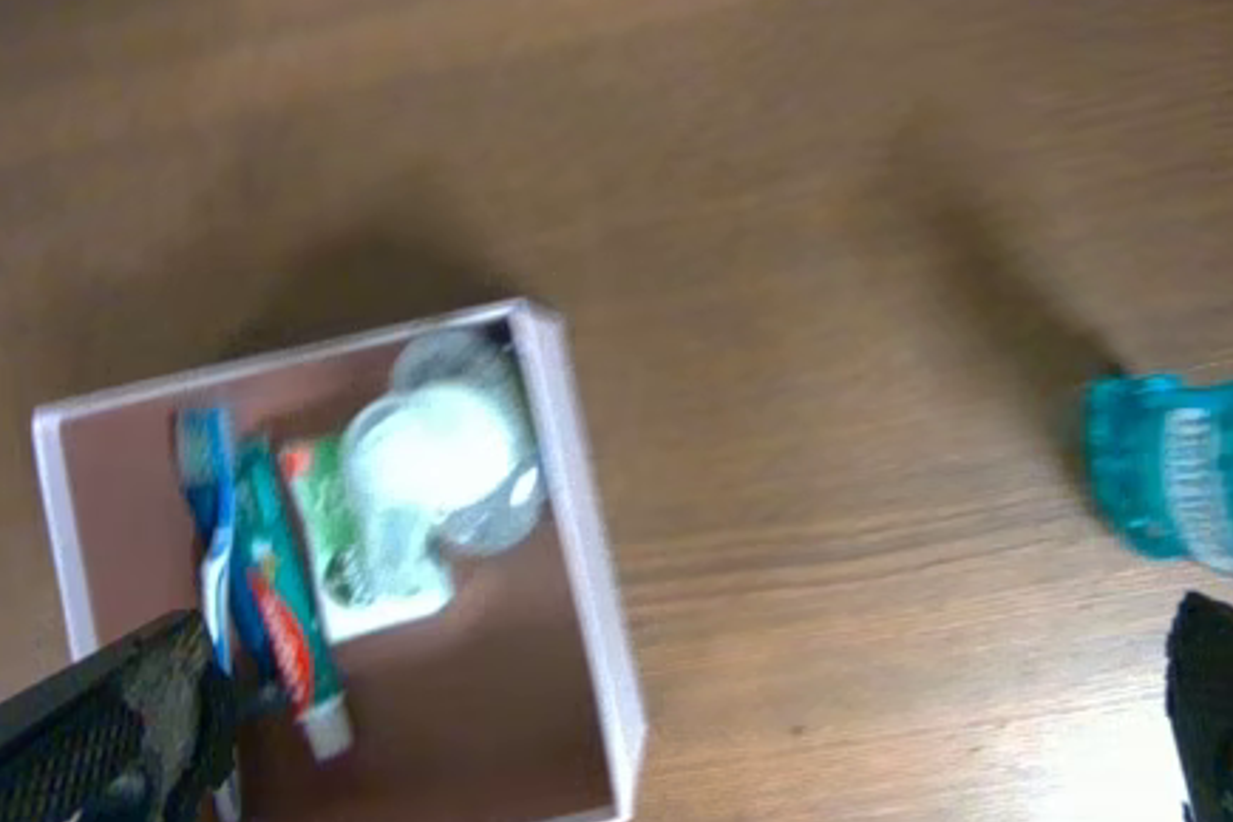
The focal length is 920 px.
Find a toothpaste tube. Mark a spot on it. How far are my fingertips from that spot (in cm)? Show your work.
Where the fingertips would meet: at (655, 663), depth ≈ 9.5 cm
Toothpaste tube: at (265, 537), depth ≈ 41.3 cm
Forward = object depth − fingertip depth = 41.3 − 9.5 = 31.8 cm
Right of the fingertips ≈ -17.7 cm
Down from the fingertips ≈ 6.0 cm
Straight-line distance = √(forward² + right² + down²) = √(31.8² + (-17.7)² + 6.0²) = 36.9 cm
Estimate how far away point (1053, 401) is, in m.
0.414
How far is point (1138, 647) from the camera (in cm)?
40.5
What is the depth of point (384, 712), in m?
0.421
